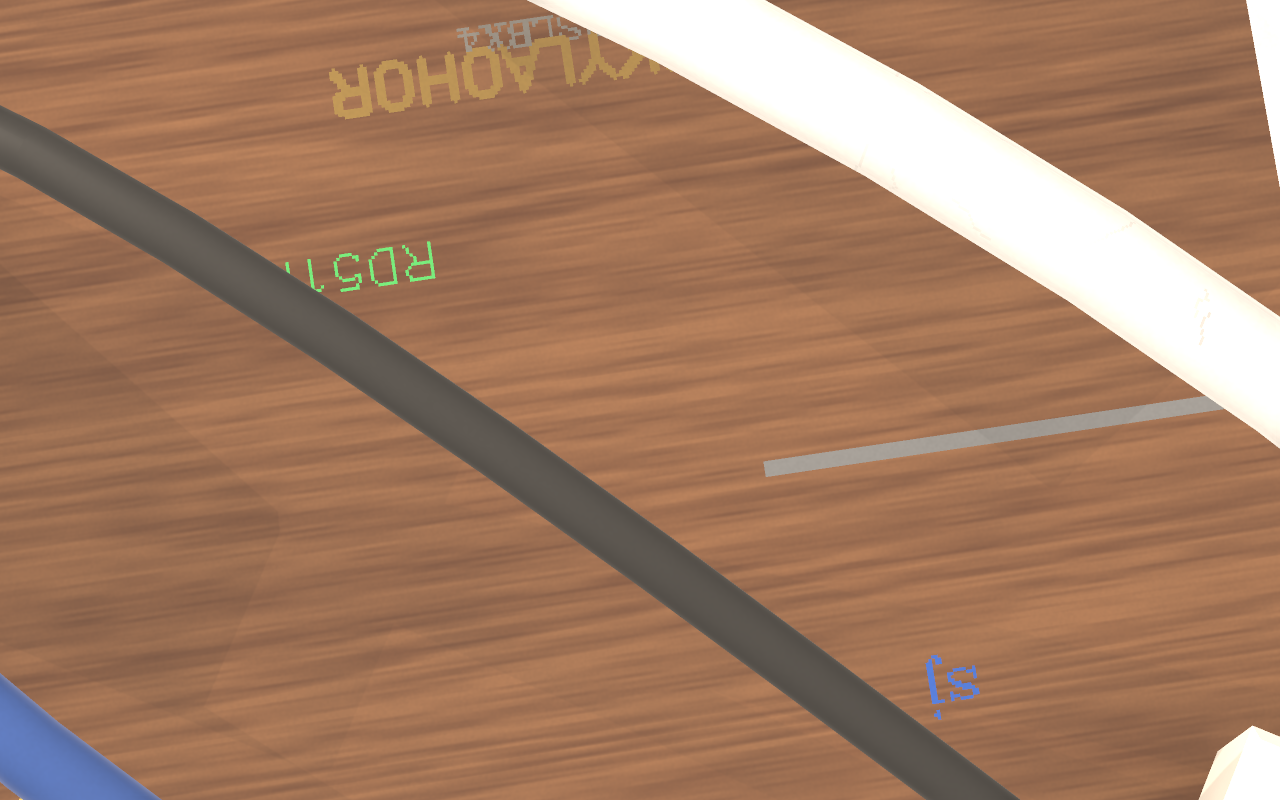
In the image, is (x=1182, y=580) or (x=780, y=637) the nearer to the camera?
(x=780, y=637)

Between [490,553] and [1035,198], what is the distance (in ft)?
1.036

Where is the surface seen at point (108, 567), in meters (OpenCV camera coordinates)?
(-0.100, 0.032, 0.852)

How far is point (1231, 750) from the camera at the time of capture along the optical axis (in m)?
0.819

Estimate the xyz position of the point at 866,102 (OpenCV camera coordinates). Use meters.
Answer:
(0.028, -0.036, 0.552)

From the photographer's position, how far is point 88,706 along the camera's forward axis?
0.847 meters

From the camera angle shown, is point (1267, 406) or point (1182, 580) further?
point (1182, 580)

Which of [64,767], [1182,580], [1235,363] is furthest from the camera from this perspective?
[1182,580]

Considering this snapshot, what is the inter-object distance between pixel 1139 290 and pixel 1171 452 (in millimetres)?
309

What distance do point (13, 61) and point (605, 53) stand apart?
0.114 meters

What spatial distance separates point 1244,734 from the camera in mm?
807

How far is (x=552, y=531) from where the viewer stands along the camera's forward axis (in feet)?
2.800

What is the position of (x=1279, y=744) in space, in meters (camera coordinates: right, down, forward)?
(0.113, 0.061, 0.797)

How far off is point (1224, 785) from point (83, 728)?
21.3 centimetres

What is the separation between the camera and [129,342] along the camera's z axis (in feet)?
2.819

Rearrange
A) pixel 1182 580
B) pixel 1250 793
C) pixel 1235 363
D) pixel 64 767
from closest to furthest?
pixel 1235 363 < pixel 64 767 < pixel 1250 793 < pixel 1182 580

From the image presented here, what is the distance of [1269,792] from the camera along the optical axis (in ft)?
2.609

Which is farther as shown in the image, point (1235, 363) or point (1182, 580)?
point (1182, 580)

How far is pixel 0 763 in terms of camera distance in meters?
0.598

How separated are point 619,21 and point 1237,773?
0.284m

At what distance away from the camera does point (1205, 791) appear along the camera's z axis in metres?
0.836

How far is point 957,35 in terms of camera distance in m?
0.871

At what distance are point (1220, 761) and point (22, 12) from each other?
0.884 feet
